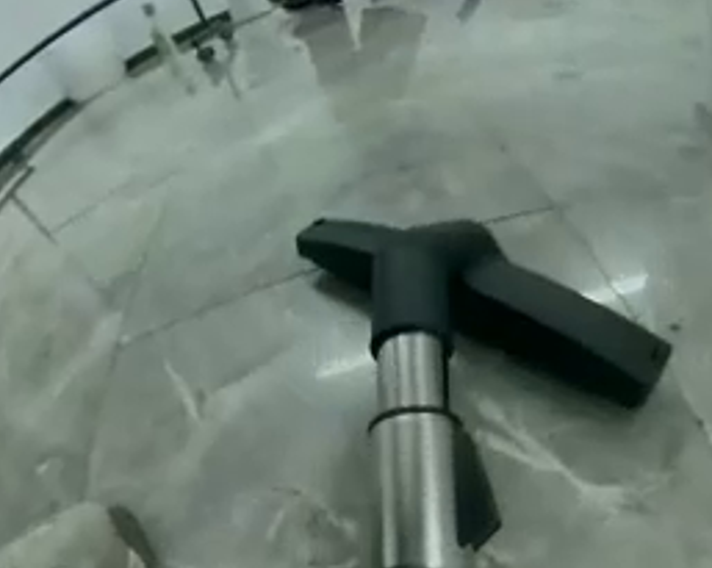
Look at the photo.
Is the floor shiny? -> Yes, it reflects light
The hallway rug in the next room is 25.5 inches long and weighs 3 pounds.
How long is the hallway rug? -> The hallway rug is 25.5 inches long.
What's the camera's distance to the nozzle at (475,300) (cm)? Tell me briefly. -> Estimated at 23.3 cm.
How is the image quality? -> The image is soft and blurry, with a dull greenish tint.
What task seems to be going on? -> Vacuuming the floor
